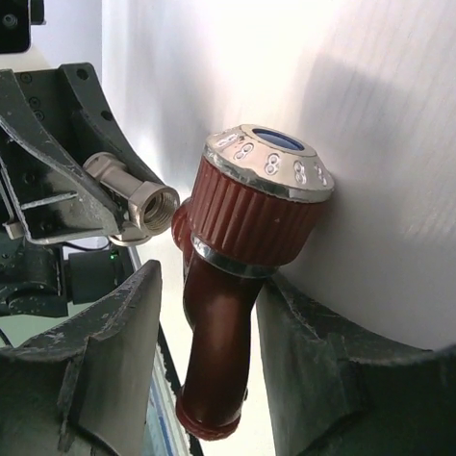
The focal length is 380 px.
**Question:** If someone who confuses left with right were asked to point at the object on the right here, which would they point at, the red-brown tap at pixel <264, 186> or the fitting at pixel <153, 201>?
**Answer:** The fitting.

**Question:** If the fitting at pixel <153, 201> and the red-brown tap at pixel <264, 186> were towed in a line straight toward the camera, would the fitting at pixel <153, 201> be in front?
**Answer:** No.

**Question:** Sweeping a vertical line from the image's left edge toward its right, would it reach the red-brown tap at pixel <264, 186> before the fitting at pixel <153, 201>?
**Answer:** No.

